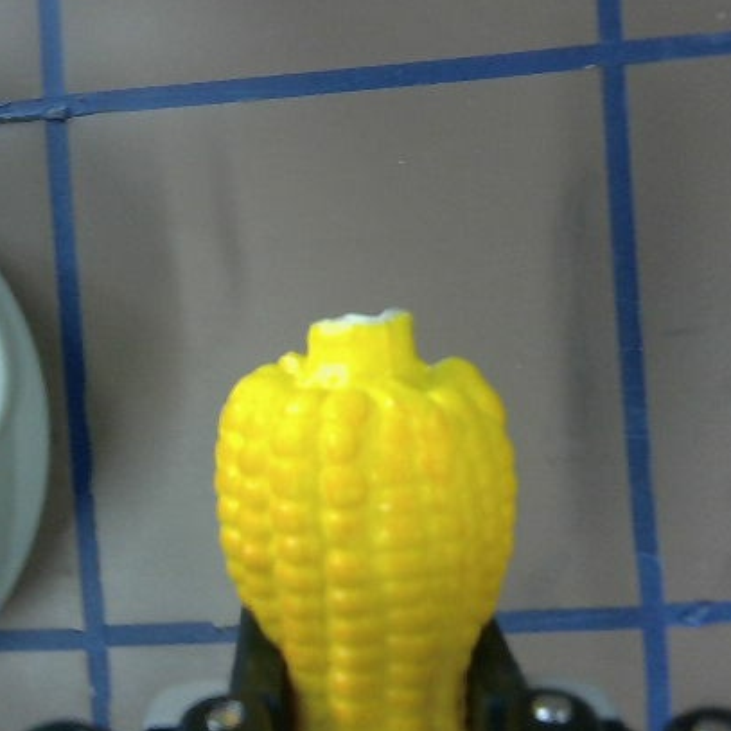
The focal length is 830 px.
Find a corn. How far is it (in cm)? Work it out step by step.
Pixel: (363, 478)
Opposite edges: (221, 540), (510, 540)
Span in pixels = 510 - 221 = 289 px
Actual span ≈ 5.0 cm
Distance = focal length · actual span / span in pixels = 830 · 5.0 / 289 = 14.4 cm
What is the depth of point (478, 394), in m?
0.142
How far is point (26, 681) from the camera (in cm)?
37.8
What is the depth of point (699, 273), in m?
0.345
